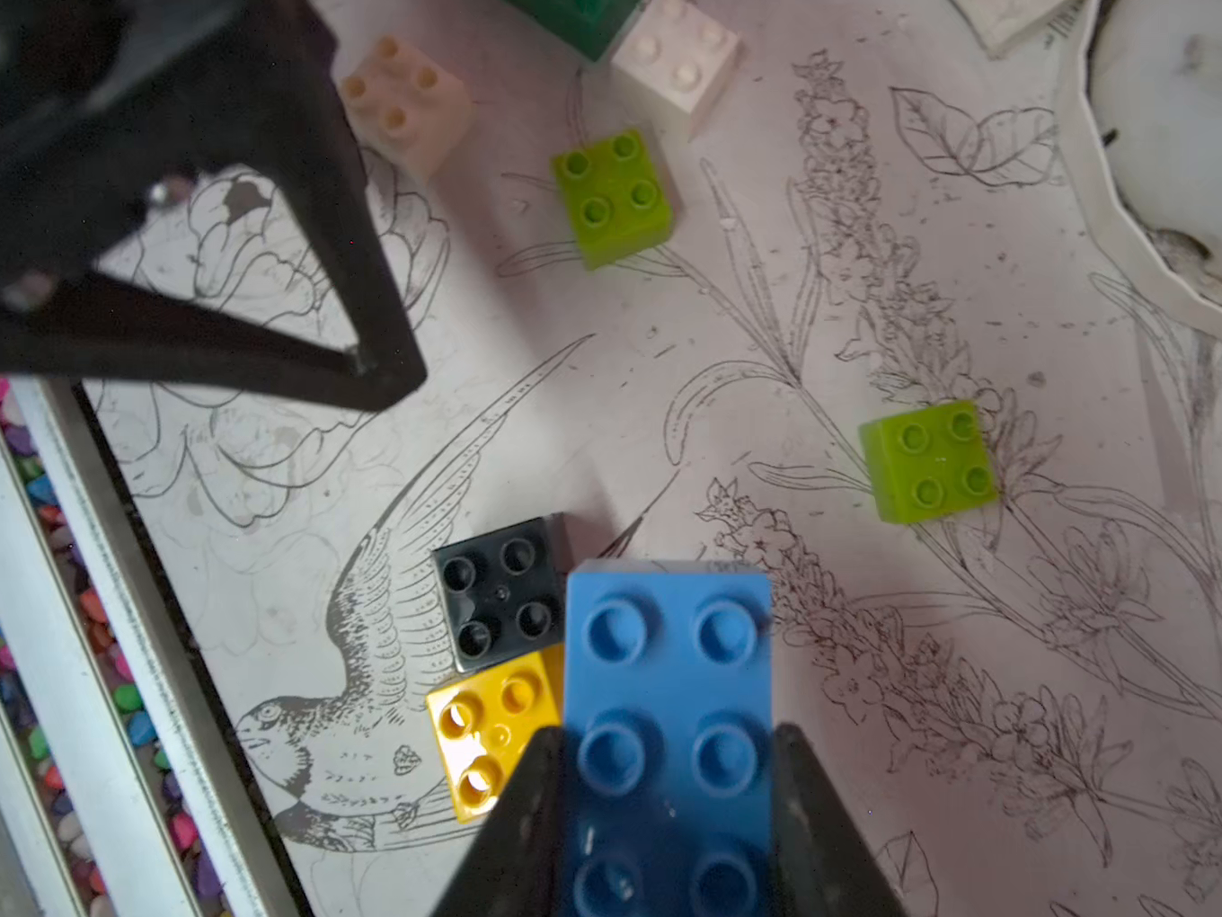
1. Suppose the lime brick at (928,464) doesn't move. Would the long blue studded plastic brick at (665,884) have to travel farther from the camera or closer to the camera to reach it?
farther
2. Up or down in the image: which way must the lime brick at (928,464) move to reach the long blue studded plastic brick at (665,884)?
down
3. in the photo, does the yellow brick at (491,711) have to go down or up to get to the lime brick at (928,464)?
up
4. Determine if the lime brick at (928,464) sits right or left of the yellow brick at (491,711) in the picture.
right
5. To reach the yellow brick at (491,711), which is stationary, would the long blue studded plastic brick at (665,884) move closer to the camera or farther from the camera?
farther
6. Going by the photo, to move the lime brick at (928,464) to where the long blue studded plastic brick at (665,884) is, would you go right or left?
left
